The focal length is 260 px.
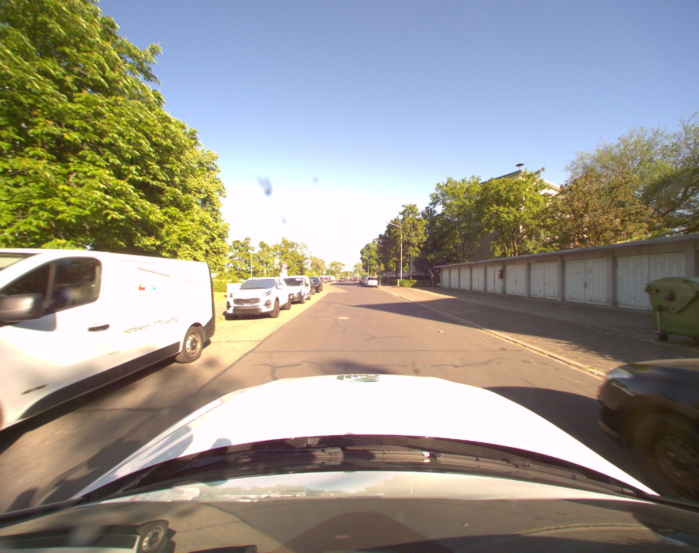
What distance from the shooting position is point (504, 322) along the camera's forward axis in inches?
340

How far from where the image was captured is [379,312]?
11.4 m

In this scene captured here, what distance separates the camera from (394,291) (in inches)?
1153

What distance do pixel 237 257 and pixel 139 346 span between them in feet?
173

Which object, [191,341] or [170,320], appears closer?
[170,320]

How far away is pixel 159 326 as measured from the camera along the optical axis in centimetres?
408

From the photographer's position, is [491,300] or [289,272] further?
[289,272]

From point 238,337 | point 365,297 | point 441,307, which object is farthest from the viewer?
point 365,297

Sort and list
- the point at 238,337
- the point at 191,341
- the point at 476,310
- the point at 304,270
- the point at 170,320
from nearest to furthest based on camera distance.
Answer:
the point at 170,320, the point at 191,341, the point at 238,337, the point at 476,310, the point at 304,270

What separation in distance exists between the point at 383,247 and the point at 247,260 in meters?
26.6

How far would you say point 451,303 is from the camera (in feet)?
49.5

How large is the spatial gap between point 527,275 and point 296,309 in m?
15.5

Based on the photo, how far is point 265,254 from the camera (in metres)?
54.2

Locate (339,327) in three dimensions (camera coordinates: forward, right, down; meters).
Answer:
(7.96, -0.44, 1.58)

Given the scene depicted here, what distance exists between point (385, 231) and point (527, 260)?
22998mm

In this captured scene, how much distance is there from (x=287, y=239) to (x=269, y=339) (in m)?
52.8

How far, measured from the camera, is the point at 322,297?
20.2 metres

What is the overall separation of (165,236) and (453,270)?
28.3 meters

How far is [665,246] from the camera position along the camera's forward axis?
1004 cm

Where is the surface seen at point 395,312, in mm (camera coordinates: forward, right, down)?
(11654, 1839, 1645)

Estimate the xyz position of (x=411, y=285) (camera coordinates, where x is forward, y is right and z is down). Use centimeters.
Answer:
(3612, 795, 140)

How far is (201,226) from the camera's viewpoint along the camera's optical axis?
10.6 meters

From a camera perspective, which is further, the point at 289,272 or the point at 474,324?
the point at 289,272
